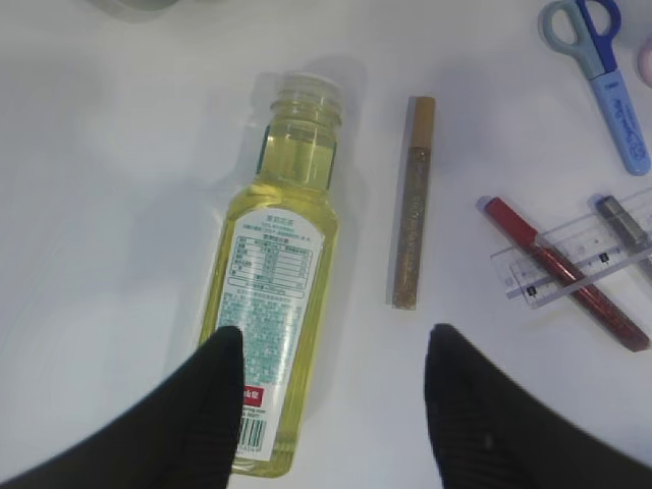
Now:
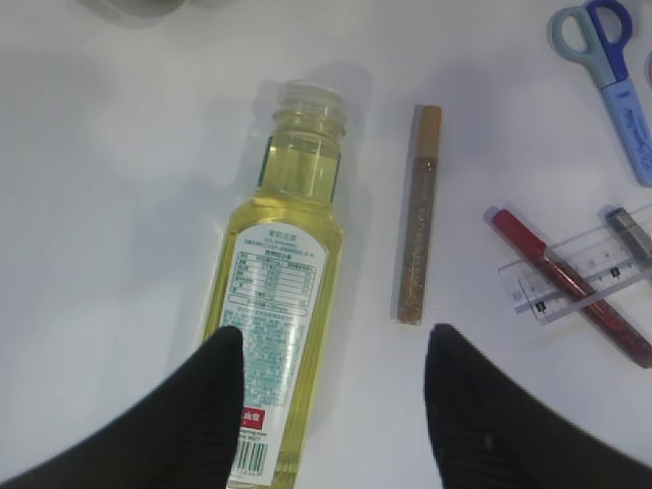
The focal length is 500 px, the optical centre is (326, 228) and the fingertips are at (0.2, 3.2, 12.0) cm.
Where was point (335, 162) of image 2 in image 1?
[331, 151]
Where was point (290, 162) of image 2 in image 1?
[288, 150]
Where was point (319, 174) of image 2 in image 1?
[315, 162]
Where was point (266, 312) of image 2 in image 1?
[265, 294]
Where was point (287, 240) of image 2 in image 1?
[285, 225]
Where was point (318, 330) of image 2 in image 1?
[315, 312]
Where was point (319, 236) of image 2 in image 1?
[315, 222]
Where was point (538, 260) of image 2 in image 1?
[529, 246]
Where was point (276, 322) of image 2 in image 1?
[274, 304]
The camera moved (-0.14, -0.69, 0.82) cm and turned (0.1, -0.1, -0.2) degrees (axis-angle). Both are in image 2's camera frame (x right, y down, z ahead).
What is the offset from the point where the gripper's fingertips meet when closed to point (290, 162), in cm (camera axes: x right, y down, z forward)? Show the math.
Same point in image 1: (288, 150)
Lens distortion: small
Corrected for the turn = (288, 150) rotated by (-0.1, 0.1, 0.2) degrees = (289, 151)
Shift in y = 151 − 162 = -11 px
Pixels from centre = 151 − 228 = -77 px
Depth = (focal length × move down − pixels from centre × move ahead) ÷ shift = (500 × (-0.69) − (-77) × 0.82) ÷ (-11) = (-345 − (-63.14)) ÷ (-11) = -281.86 ÷ (-11) = 25.6 cm
Right of the camera = (x − centre x) × depth ÷ focal length = (290 − 326) × 25.6 ÷ 500 = -1.8 cm
Down from the camera = (y − centre y) × depth ÷ focal length = (162 − 228) × 25.6 ÷ 500 = -3.4 cm
Offset = (right, down, depth) − fingertips = (-1.8, -3.4, 25.6) − (0.2, 3.2, 12.0) = (-2.0, -6.6, 13.6) cm
Between the fingers? no
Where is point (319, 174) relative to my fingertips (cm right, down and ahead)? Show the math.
Same point in image 1: (315, 162)
Lens distortion: small
Corrected for the turn = (315, 162) rotated by (-0.1, 0.1, 0.2) degrees = (316, 163)
Shift in y = 163 − 174 = -11 px
Pixels from centre = 163 − 228 = -65 px
Depth = (focal length × move down − pixels from centre × move ahead) ÷ shift = (500 × (-0.69) − (-65) × 0.82) ÷ (-11) = (-345 − (-53.3)) ÷ (-11) = -291.7 ÷ (-11) = 26.5 cm
Right of the camera = (x − centre x) × depth ÷ focal length = (319 − 326) × 26.5 ÷ 500 = -0.4 cm
Down from the camera = (y − centre y) × depth ÷ focal length = (174 − 228) × 26.5 ÷ 500 = -2.9 cm
Offset = (right, down, depth) − fingertips = (-0.4, -2.9, 26.5) − (0.2, 3.2, 12.0) = (-0.6, -6.1, 14.5) cm
Between the fingers? no
